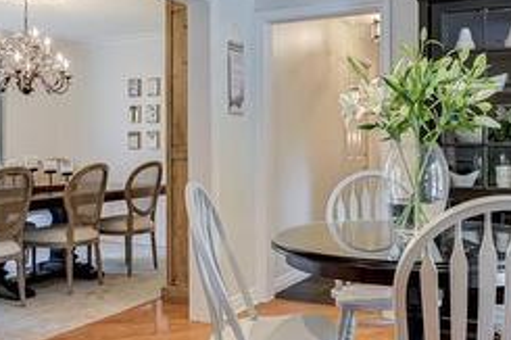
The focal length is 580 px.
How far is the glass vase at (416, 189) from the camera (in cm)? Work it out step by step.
Opposite edges: (390, 142), (408, 240)
Real size ≈ 36.7 cm
Apparent size = √((408 − 390)² + (240 − 142)²) = 100 px
Distance from the camera = focal length × real size / apparent size = 580 × 36.7 / 100 = 212.9 cm
